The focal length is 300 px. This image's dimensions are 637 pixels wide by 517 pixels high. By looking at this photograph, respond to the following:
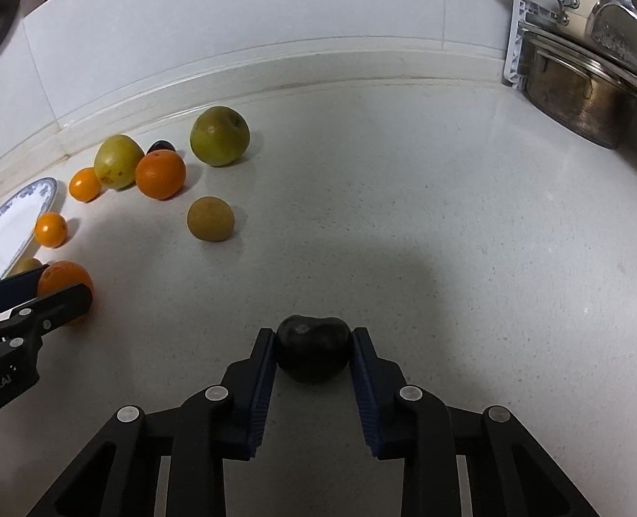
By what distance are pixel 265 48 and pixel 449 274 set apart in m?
0.35

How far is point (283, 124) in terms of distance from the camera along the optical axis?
0.28m

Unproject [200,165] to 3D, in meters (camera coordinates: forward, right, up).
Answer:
(0.238, -0.102, 0.081)

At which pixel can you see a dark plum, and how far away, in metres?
(313, 350), 0.103 metres

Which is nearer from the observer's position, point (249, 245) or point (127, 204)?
point (249, 245)

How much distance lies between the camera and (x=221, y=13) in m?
0.26

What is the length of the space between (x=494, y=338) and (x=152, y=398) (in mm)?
165

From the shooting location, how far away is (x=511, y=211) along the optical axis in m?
0.18

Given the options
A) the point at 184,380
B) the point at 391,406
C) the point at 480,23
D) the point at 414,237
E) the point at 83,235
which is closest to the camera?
the point at 391,406

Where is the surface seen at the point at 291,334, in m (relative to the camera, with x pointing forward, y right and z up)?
(0.106, -0.010, -0.027)

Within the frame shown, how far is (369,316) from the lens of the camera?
5.48 inches

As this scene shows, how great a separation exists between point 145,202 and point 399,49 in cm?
37.2

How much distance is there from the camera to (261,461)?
0.10m

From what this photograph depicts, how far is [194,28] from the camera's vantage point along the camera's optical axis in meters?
0.27

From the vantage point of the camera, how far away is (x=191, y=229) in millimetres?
166

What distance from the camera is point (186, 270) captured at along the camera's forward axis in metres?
0.16

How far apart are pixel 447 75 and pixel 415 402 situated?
0.47 meters

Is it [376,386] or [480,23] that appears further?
[480,23]
